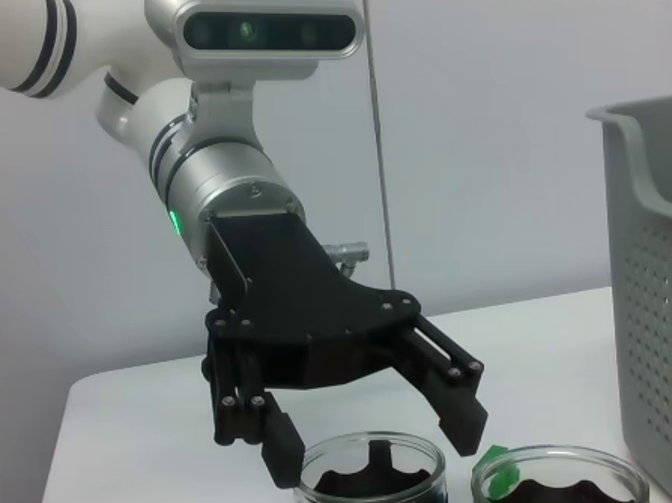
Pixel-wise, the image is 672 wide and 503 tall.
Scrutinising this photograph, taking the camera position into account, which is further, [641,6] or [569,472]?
[641,6]

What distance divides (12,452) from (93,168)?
0.861ft

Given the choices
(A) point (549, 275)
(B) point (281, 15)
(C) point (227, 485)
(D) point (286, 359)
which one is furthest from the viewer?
(A) point (549, 275)

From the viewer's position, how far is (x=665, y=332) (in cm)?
43.9

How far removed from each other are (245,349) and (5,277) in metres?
0.461

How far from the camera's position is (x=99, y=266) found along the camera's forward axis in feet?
2.525

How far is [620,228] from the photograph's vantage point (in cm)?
47.2

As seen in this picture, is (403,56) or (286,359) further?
(403,56)

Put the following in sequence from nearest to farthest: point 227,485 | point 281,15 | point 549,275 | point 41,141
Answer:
point 281,15, point 227,485, point 41,141, point 549,275

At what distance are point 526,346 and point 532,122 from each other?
8.51 inches

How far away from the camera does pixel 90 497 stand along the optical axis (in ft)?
1.765

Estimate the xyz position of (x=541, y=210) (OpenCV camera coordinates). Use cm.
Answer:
(18.6, -3.6, 83.8)

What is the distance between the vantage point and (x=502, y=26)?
79.1cm

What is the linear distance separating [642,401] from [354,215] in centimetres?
37.1

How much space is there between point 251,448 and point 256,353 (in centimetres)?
23.3

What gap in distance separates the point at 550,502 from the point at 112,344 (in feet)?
1.513

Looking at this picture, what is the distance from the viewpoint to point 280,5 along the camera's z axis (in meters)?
0.421

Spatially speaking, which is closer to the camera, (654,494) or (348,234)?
(654,494)

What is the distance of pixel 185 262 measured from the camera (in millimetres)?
783

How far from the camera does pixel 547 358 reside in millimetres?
681

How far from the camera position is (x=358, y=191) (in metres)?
0.799

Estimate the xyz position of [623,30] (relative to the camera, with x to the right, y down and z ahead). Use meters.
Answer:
(0.248, -0.191, 0.813)

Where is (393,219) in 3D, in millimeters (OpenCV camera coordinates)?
(51, -28, 811)
